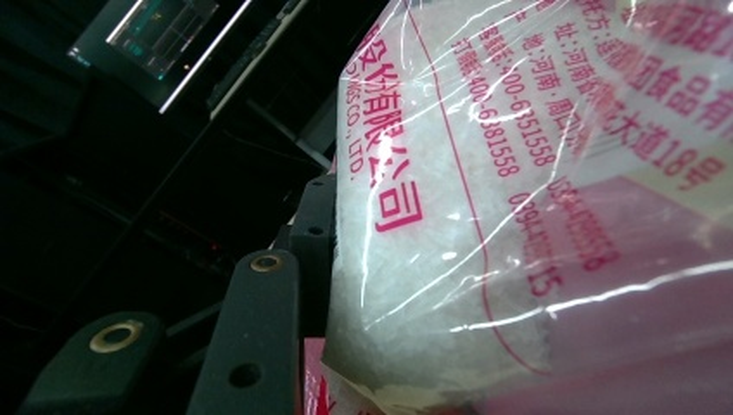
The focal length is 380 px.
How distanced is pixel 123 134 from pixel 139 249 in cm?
48.1

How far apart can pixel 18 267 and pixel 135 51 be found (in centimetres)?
80.5

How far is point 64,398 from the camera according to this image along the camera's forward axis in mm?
46

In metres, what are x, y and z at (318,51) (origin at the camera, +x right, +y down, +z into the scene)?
(-0.216, -0.712, 1.702)

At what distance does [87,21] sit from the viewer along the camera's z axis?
1.427 m

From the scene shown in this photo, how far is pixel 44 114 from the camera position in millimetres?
1447

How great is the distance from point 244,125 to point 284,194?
47.8 cm

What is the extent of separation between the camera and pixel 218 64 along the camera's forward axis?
1.410 metres

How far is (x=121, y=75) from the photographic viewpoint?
50.51 inches

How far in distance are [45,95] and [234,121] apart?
2.289 feet

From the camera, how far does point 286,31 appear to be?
1.119m

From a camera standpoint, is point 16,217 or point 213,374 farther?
point 16,217

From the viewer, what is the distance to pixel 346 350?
0.075 metres

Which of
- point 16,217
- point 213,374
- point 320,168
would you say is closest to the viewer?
point 213,374

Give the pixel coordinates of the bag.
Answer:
[519,208]

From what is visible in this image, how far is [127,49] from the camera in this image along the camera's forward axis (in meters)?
1.262

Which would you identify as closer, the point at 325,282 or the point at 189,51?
the point at 325,282

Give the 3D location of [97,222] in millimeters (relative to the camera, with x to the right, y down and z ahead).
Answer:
(-942, 51, 1305)
